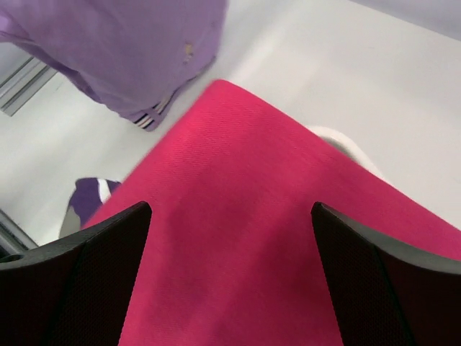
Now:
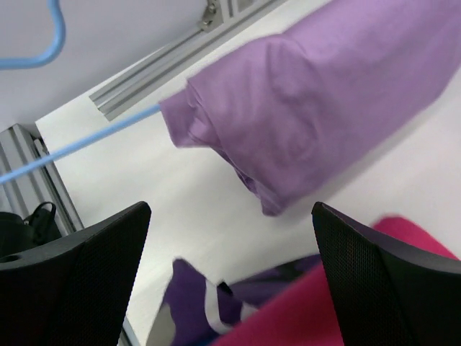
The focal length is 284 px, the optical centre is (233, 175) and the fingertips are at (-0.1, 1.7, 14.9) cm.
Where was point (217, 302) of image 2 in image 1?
[107, 187]
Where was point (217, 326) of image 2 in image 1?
[105, 200]
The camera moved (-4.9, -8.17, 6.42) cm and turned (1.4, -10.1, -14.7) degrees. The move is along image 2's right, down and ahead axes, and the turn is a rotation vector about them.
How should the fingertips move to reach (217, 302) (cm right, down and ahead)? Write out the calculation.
Same point in image 1: (107, 187)
Lens distortion: small
With the camera's turn undone = (107, 187) rotated by (-1.4, 10.1, 14.7) degrees = (163, 169)
Shift in y = 169 - 302 = -133 px
Pixels from centre = 169 - 175 = -6 px
Depth = (focal length * move down - pixels from centre * move ahead) / shift = (284 * (-8.17) - (-6) * 6.42) / (-133) = (-2320.28 - (-38.52)) / (-133) = -2281.76 / (-133) = 17.2 cm
Right of the camera = (x - centre x) * depth / focal length = (217 - 233) * 17.2 / 284 = -1.0 cm
Down from the camera = (y - centre y) * depth / focal length = (302 - 175) * 17.2 / 284 = 7.7 cm
From the fingertips = (right, down, depth) - fingertips = (-1.0, 7.7, 17.2) - (-0.1, 1.7, 14.9) = (-0.9, 6.0, 2.3) cm
Between the fingers? no
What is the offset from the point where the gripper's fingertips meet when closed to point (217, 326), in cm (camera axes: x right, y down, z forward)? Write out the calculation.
Same point in image 1: (105, 200)
Lens distortion: small
With the camera's turn undone = (105, 200) rotated by (-1.4, 10.1, 14.7) degrees = (158, 180)
Shift in y = 180 - 326 = -146 px
Pixels from centre = 180 - 175 = 5 px
Depth = (focal length * move down - pixels from centre * move ahead) / shift = (284 * (-8.17) - 5 * 6.42) / (-146) = (-2320.28 - 32.1) / (-146) = -2352.38 / (-146) = 16.1 cm
Right of the camera = (x - centre x) * depth / focal length = (217 - 233) * 16.1 / 284 = -0.9 cm
Down from the camera = (y - centre y) * depth / focal length = (326 - 175) * 16.1 / 284 = 8.6 cm
From the fingertips = (right, down, depth) - fingertips = (-0.9, 8.6, 16.1) - (-0.1, 1.7, 14.9) = (-0.8, 6.9, 1.2) cm
Between the fingers? no
